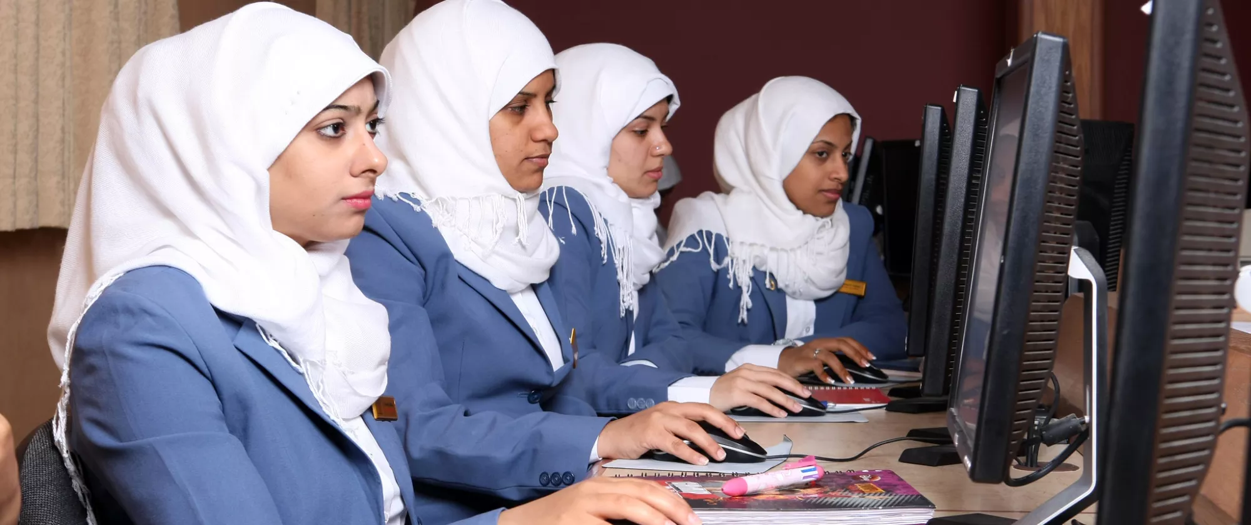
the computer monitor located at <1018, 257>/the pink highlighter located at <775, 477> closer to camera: The computer monitor.
